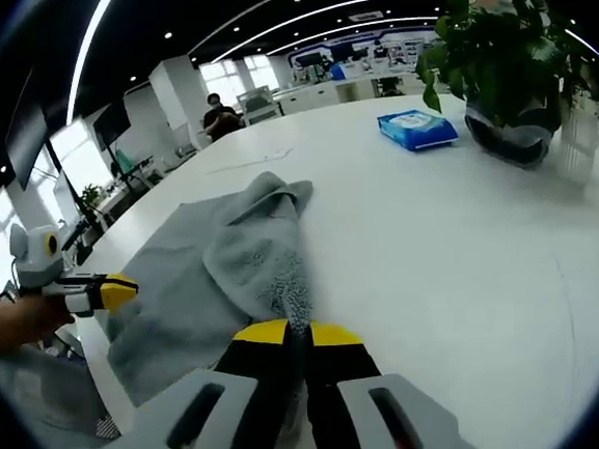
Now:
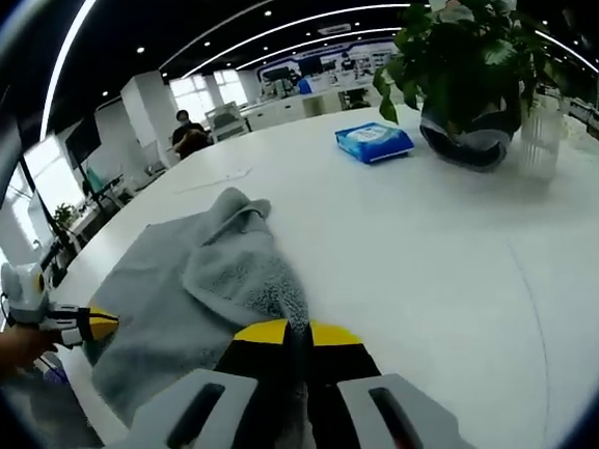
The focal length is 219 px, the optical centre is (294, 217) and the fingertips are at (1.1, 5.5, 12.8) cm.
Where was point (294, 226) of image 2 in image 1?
[329, 210]
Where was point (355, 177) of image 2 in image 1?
[397, 165]
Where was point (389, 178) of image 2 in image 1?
[432, 168]
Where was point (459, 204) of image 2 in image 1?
[500, 201]
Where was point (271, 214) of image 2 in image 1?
[312, 195]
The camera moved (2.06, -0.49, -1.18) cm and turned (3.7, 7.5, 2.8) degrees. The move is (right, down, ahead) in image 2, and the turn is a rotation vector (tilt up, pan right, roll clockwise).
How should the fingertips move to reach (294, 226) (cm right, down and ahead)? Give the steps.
Match in image 1: (329, 210)
Lens distortion: small
Corrected for the turn = (329, 210) rotated by (-3.7, -7.5, -2.8) degrees = (300, 223)
Parallax in x = 300 - 294 = 6 px, too small to triangulate
Depth by eye: about 28.8 cm
Right of the camera = (x - centre x) * depth / focal length = (294 - 294) * 28.8 / 219 = 0.0 cm
Down from the camera = (y - centre y) * depth / focal length = (226 - 217) * 28.8 / 219 = 1.2 cm
From the fingertips = (right, down, depth) - fingertips = (0.0, 1.2, 28.8) - (1.1, 5.5, 12.8) = (-1.1, -4.3, 16.0) cm
Between the fingers? no
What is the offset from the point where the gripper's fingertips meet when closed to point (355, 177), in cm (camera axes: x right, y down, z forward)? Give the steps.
Match in image 1: (397, 165)
Lens distortion: too large to triangulate
Depth by eye: about 34.5 cm
Right of the camera: about 10.1 cm
Down from the camera: about -6.5 cm
From the fingertips = (right, down, depth) - fingertips = (10.1, -6.5, 34.5) - (1.1, 5.5, 12.8) = (9.0, -12.0, 21.7) cm
Between the fingers? no
